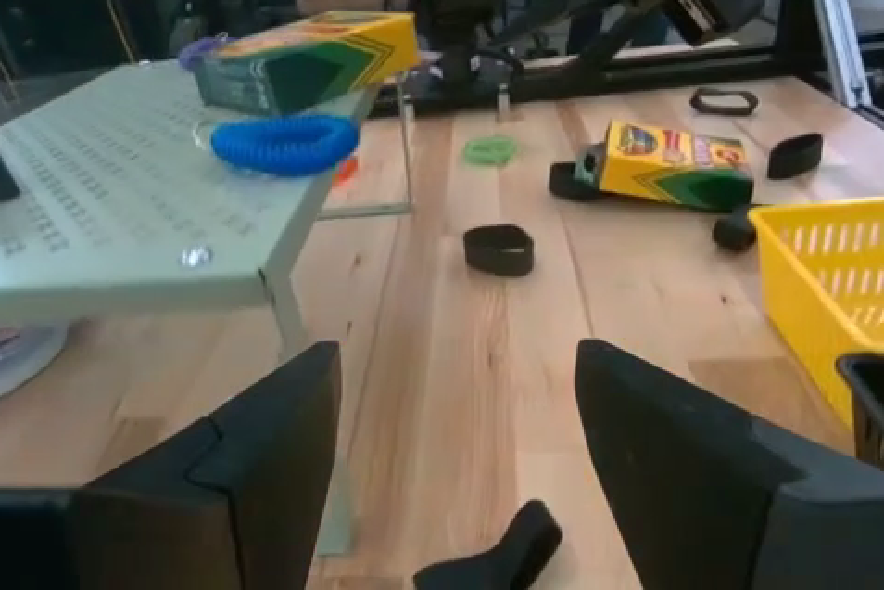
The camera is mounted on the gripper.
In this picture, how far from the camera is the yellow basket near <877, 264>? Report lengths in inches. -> 12.0 inches
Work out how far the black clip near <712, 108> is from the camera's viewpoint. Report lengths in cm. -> 58.1 centimetres
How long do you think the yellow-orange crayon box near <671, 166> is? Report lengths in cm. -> 11.7 centimetres
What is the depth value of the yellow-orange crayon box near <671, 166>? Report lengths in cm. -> 41.4 centimetres
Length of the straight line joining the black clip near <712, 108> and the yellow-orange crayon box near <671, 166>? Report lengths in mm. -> 219 millimetres
